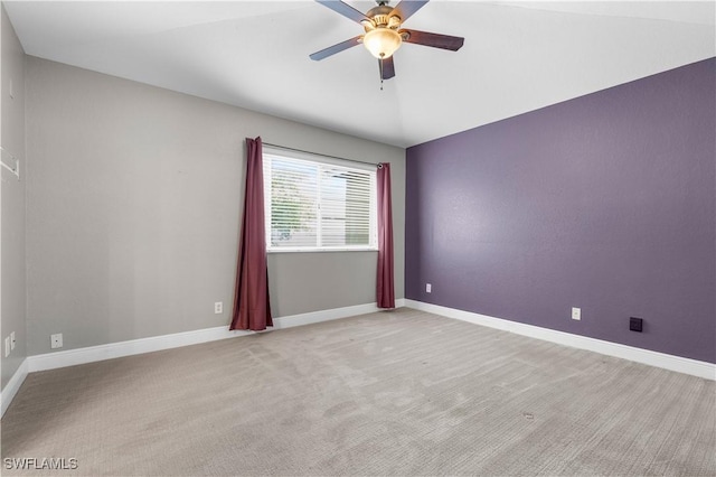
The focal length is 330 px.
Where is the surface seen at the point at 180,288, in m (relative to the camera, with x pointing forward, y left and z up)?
(3.31, 1.77, -0.50)

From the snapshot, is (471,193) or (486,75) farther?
(471,193)

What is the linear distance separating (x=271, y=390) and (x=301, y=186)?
2.54 meters

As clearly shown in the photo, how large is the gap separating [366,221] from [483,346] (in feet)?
7.78

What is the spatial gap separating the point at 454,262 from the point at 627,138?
2280 mm

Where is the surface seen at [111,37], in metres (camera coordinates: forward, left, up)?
(2.43, 1.81, 1.48)

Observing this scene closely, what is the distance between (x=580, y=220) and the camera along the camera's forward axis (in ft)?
11.2

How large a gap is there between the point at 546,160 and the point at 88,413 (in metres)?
4.52

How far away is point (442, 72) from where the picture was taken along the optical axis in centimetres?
295

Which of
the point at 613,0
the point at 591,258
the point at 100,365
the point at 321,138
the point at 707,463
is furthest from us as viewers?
the point at 321,138

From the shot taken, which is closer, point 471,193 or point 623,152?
point 623,152

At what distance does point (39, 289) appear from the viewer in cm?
268

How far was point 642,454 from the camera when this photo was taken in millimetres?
1724

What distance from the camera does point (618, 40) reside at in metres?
2.46

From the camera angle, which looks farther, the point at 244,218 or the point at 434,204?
the point at 434,204

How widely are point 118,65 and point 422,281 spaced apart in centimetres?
430

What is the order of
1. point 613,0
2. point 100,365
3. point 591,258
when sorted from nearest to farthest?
point 613,0 < point 100,365 < point 591,258

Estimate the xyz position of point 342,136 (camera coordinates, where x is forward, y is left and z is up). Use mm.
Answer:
(4535, 207, 1401)

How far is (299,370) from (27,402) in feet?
5.76

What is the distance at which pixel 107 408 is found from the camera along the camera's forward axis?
211 centimetres

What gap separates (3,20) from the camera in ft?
6.97

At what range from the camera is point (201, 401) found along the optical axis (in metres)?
2.22

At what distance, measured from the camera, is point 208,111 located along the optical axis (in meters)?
3.48
